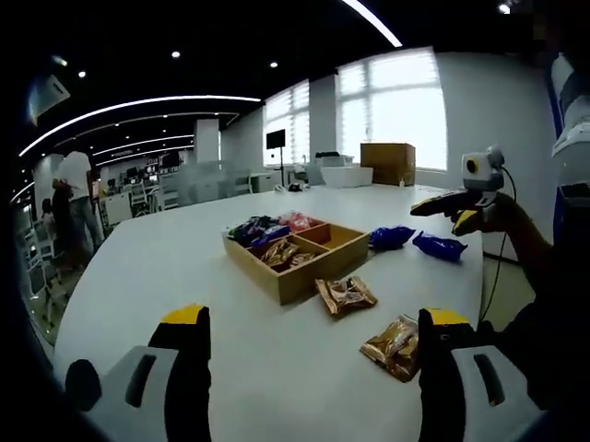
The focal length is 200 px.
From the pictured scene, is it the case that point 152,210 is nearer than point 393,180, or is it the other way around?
point 393,180

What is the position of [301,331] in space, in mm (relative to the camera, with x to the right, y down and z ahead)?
(-9, 125, 193)

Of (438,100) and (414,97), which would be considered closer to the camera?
(438,100)

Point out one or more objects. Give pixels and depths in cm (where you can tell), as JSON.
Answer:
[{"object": "wooden tray", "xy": [297, 253]}, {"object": "big white table", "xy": [184, 267], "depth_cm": 31.6}]

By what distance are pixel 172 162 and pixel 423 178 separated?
6500 millimetres

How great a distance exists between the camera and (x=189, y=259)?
34.9 centimetres

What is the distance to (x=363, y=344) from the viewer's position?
16.5cm

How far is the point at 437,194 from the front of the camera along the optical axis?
3.893ft

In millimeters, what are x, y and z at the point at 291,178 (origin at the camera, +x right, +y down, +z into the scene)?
(-353, -836, 3683)

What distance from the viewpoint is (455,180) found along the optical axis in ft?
5.919

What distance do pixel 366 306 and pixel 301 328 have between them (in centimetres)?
8.9

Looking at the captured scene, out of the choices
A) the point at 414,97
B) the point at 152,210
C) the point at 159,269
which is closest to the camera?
the point at 159,269

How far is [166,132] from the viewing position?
15.127ft

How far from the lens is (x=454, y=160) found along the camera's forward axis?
175.4 cm

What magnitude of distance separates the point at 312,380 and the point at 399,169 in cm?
173.4

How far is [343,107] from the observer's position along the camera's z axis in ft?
9.092

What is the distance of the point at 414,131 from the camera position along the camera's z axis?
2070mm

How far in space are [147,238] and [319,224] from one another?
53.2 cm
